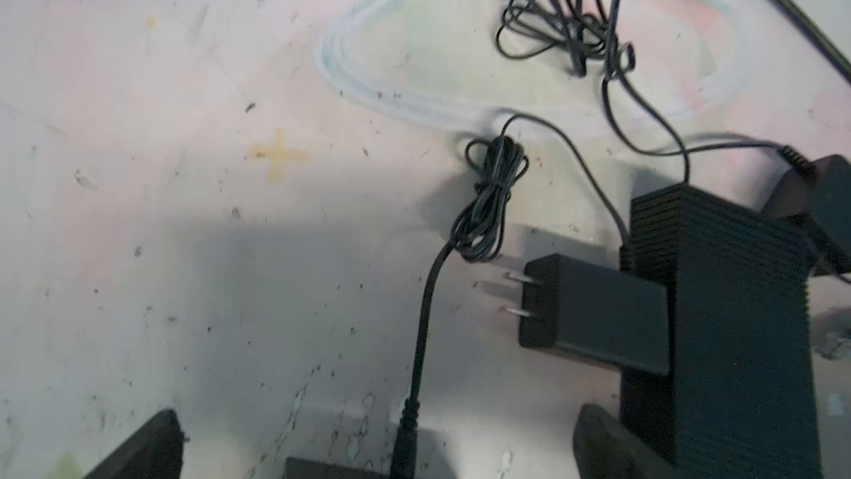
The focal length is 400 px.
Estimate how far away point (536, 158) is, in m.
0.200
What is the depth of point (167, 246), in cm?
15.6
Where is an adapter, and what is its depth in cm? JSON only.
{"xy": [593, 313], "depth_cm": 15.3}
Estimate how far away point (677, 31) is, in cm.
24.8
